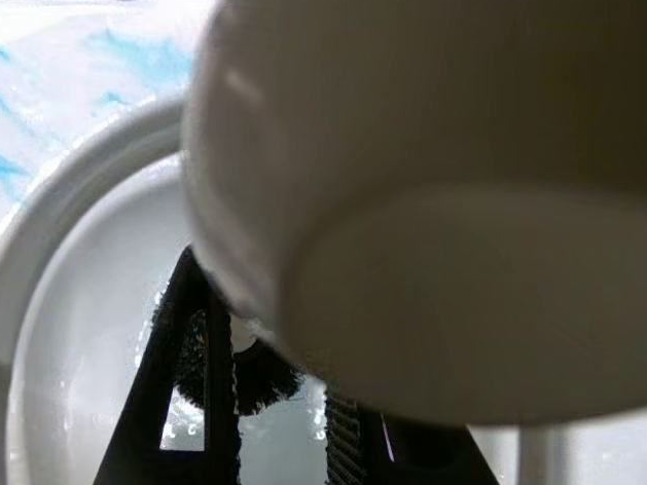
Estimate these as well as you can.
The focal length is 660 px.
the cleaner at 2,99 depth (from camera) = 0.312 meters
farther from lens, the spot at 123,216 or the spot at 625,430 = the spot at 123,216
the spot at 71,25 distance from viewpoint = 0.323 meters
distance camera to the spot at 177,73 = 0.324 meters
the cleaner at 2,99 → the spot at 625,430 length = 0.332 meters
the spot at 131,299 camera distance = 0.416 meters
